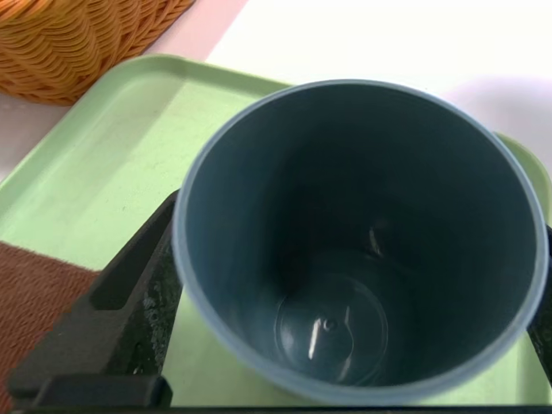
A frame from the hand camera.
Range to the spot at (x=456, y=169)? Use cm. About 8.5 centimeters.
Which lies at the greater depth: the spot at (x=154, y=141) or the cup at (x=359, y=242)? The spot at (x=154, y=141).
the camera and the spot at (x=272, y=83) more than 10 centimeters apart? Yes.
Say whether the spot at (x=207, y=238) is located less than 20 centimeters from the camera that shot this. Yes.
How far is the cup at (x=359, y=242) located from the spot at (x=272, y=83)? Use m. About 0.132 meters.
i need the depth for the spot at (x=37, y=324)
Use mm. About 115 millimeters.
